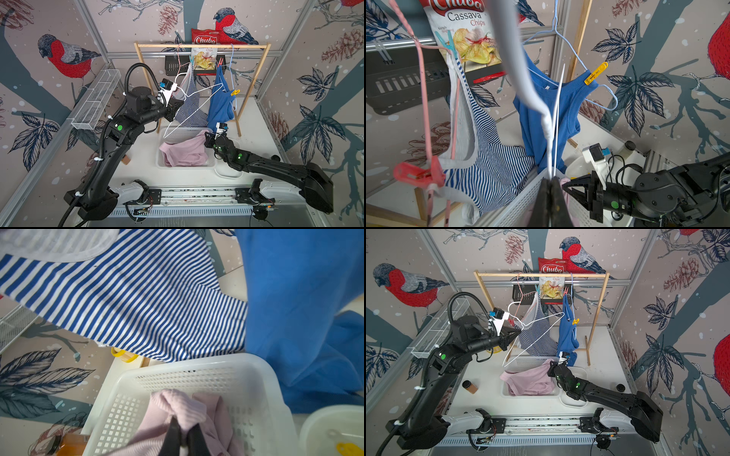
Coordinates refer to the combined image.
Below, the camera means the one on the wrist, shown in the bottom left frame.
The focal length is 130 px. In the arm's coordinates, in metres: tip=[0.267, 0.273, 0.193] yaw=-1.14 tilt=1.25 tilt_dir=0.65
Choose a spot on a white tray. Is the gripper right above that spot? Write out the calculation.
White tray: at (315, 425)
Spot straight below the gripper: (183, 413)
Error right in the image ≈ 0.089 m
Error up in the image ≈ 0.003 m
Image right, in the arm's axes = (cos(yaw), sin(yaw)) = (cos(-1.14), sin(-1.14)) = (0.418, -0.909)
Image up, in the arm's axes = (-sin(yaw), cos(yaw)) = (0.909, 0.418)
Move = error right × image right + error up × image up = 0.089 × (0.418, -0.909) + 0.003 × (0.909, 0.418) = (0.040, -0.080) m
New position = tip + move = (0.267, 0.273) + (0.040, -0.080) = (0.307, 0.193) m
Distance to move = √(0.040² + (-0.080)²) = 0.089 m
Lined up (within 0.02 m)? 0.089 ≥ 0.02, so no
